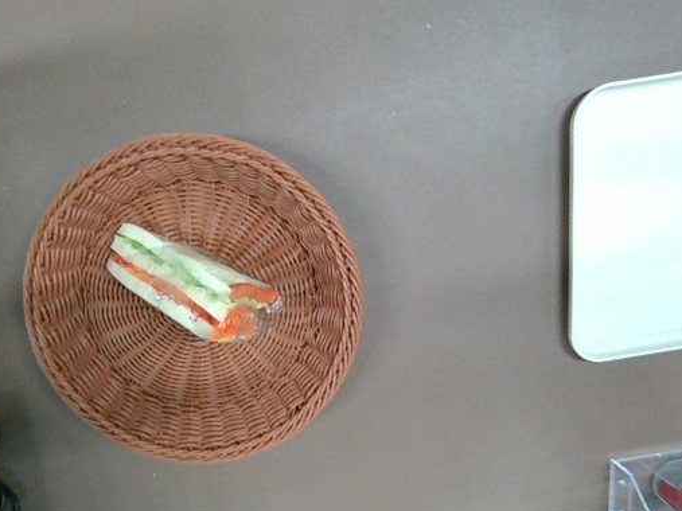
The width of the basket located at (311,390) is 293 millimetres.
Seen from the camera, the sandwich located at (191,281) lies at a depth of 399 millimetres.
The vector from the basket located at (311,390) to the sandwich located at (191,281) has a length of 164 millimetres.
